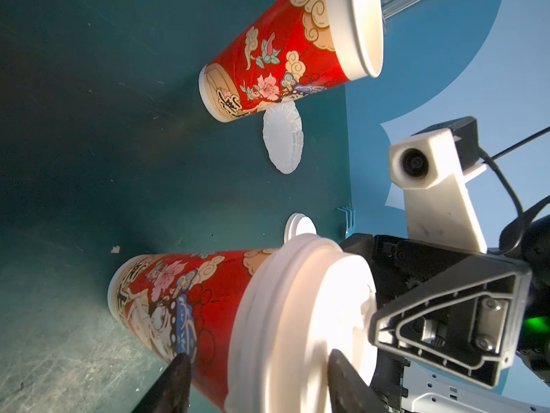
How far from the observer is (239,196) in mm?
301

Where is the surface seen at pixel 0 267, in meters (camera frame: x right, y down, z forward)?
(-0.169, 0.034, 0.127)

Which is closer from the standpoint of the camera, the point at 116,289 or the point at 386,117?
the point at 116,289

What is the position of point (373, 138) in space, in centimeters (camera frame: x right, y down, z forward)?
(27.8, -17.7, 69.7)

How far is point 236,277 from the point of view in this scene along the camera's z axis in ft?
0.32

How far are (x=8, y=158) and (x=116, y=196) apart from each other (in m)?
0.06

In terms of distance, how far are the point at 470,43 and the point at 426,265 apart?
65.2cm

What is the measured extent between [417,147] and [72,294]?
254 mm

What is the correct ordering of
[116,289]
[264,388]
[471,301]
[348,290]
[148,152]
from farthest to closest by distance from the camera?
[148,152]
[116,289]
[471,301]
[348,290]
[264,388]

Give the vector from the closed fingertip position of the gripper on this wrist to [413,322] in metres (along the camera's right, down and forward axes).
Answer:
(0.086, 0.006, 0.045)

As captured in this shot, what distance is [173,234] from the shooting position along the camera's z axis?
0.727ft

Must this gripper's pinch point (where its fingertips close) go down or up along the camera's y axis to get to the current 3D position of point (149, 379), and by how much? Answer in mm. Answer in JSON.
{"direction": "down", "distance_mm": 90}

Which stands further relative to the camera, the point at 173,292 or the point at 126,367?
the point at 126,367

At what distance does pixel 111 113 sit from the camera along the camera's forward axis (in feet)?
0.61

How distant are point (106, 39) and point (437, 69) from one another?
27.69 inches

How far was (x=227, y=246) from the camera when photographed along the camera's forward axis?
279 mm

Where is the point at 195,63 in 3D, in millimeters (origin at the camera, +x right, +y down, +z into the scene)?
(-88, -145, 256)

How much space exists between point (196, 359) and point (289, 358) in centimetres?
4.4

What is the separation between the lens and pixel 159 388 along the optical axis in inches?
2.63

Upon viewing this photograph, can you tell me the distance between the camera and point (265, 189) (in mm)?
348

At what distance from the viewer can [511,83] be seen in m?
0.55

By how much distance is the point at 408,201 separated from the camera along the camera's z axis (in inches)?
7.04

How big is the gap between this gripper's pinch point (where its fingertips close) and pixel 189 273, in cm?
5.2

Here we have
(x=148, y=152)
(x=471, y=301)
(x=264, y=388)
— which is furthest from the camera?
(x=148, y=152)

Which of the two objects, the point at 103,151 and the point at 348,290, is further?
the point at 103,151

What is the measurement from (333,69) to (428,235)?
137 mm

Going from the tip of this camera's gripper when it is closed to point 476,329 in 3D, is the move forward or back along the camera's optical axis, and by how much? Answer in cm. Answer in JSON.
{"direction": "forward", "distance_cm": 3.5}
